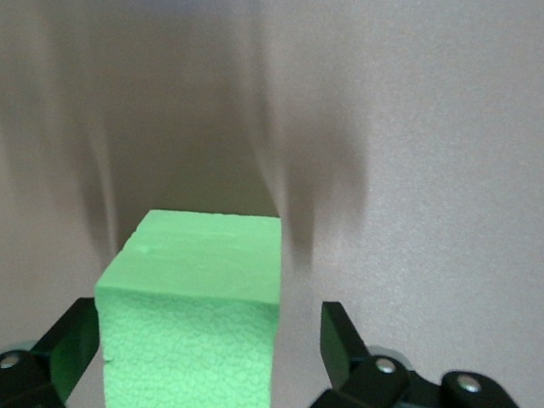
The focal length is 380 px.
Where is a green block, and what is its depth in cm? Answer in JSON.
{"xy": [187, 299], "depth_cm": 11.3}
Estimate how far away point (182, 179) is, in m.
0.17
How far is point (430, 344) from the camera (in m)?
0.17
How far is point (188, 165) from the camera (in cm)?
16.5
